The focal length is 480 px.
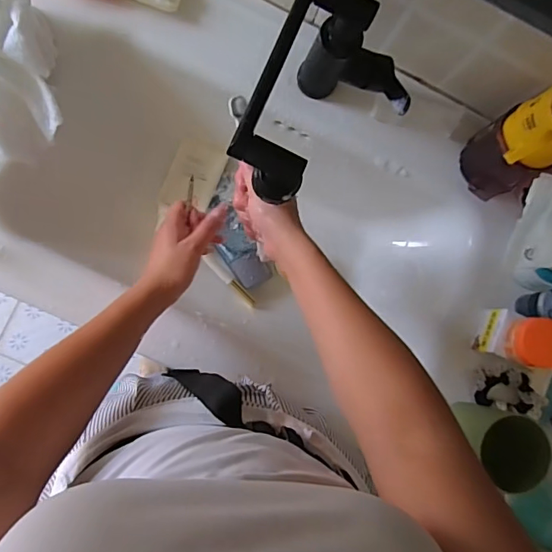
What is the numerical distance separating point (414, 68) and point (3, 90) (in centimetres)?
50.5

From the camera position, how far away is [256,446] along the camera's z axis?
345 millimetres

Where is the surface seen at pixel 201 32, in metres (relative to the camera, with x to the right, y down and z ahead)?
(-0.100, -0.324, 0.642)

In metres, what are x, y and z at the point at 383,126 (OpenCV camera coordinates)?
(0.139, -0.195, 0.639)

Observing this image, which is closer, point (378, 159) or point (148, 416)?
point (148, 416)

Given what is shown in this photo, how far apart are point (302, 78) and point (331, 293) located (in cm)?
31.7

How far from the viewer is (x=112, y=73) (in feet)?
2.035

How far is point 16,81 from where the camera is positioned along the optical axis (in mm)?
530

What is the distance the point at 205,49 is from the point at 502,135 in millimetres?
394

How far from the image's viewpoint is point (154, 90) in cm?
65.6

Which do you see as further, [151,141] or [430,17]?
[151,141]

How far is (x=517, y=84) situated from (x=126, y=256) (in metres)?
0.564

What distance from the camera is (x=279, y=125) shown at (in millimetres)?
652

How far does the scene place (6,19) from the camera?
51.7 cm

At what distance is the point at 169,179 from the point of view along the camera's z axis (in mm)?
710

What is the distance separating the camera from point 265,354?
1.935 feet

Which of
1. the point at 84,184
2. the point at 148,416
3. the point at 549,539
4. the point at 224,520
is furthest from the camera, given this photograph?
the point at 549,539

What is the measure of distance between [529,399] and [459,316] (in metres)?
0.132

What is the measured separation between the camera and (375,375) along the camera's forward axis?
400mm

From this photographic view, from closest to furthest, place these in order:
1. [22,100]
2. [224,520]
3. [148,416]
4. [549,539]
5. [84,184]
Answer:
[224,520], [148,416], [22,100], [84,184], [549,539]

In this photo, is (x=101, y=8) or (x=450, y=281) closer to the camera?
(x=101, y=8)

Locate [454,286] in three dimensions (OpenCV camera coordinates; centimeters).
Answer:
(24.3, 1.5, 66.7)

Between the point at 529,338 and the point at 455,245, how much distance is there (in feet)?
0.540
